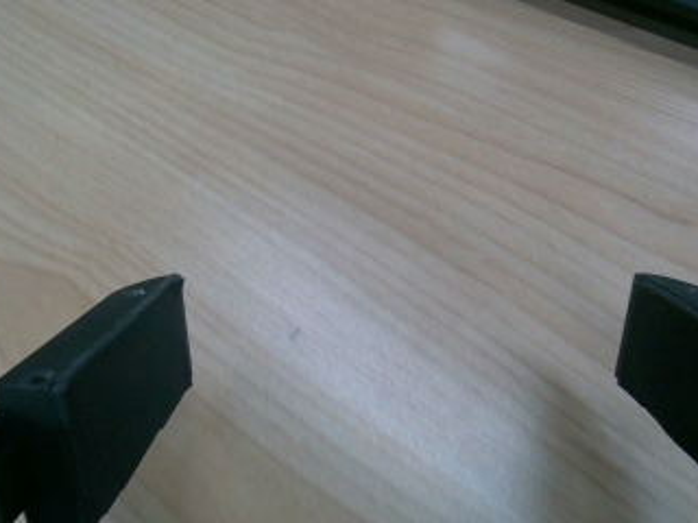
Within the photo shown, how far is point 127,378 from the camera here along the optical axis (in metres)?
0.069

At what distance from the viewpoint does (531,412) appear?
10.4cm

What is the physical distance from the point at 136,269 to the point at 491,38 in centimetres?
15.6

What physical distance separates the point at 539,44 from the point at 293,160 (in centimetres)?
11.2

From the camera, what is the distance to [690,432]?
7.2cm

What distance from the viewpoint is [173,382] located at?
0.265 ft

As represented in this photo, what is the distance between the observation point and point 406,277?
0.124 meters

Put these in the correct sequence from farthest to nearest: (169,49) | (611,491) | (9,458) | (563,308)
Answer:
1. (169,49)
2. (563,308)
3. (611,491)
4. (9,458)

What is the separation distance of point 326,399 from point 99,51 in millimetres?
160

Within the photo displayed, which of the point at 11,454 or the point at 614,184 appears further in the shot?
the point at 614,184

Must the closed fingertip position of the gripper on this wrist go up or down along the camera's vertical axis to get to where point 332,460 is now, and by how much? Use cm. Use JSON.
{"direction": "down", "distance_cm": 3.5}

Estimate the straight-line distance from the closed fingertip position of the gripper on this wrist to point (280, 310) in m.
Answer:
0.031

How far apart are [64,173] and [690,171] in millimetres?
193

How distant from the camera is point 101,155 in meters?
0.149

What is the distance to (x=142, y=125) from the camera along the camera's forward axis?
0.516 feet

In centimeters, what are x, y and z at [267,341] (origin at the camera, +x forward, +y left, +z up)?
(11.4, 2.0, -1.9)

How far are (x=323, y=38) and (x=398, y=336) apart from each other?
0.420ft

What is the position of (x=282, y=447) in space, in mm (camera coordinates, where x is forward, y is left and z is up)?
(101, 14, -39)

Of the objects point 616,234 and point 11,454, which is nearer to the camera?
point 11,454

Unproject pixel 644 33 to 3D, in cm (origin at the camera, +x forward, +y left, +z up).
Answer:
(18.7, -12.0, 9.3)

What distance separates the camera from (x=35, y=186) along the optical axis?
14.2cm

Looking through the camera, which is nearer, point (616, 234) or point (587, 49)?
point (616, 234)

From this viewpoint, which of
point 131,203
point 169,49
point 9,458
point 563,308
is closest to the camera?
point 9,458

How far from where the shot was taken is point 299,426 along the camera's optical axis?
10.3 cm

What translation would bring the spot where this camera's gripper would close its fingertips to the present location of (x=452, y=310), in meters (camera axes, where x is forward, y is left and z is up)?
(0.006, -0.014, -0.006)

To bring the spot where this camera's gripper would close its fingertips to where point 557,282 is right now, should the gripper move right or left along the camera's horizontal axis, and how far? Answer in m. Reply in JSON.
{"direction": "right", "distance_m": 0.042}

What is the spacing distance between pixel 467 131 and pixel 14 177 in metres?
0.141
